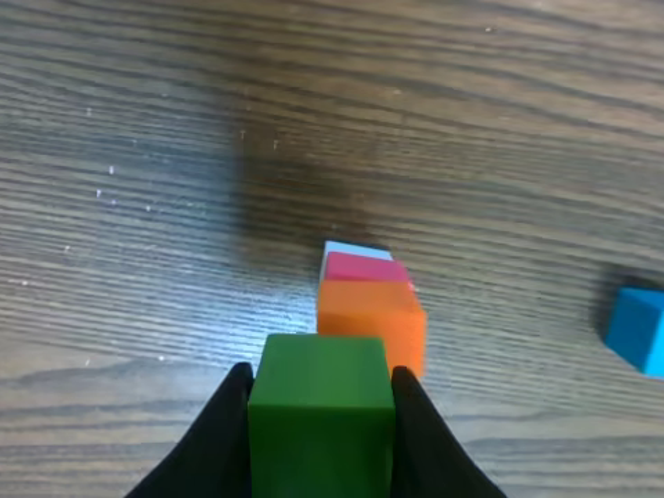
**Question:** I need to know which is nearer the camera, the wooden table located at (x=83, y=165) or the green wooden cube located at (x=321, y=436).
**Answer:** green wooden cube

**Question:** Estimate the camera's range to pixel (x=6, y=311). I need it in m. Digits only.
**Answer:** 0.186

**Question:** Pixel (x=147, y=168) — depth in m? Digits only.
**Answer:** 0.175

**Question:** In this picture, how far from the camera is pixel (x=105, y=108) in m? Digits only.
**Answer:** 0.170

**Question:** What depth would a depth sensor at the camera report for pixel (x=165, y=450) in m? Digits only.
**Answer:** 0.201

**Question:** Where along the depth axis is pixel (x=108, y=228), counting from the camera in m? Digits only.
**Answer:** 0.179

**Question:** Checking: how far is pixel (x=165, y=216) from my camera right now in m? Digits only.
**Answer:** 0.178

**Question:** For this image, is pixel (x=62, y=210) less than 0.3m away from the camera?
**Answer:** Yes.

